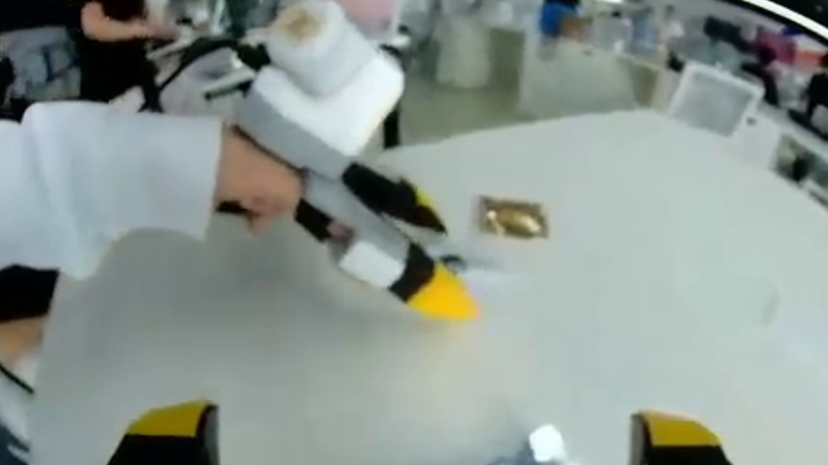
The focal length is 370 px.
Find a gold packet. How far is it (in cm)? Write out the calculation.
Pixel: (504, 216)
Edge pixels: (479, 214), (545, 222)
Apparent span = √((545 - 479)² + (222 - 214)²) = 66 px
Physical span ≈ 6.3 cm
Depth = focal length · physical span / apparent span = 370 · 6.3 / 66 = 35.3 cm
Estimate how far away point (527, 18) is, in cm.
238.0
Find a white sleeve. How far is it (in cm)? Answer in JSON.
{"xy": [157, 171], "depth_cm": 15.0}
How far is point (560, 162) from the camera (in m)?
0.445
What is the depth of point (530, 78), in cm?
247.1
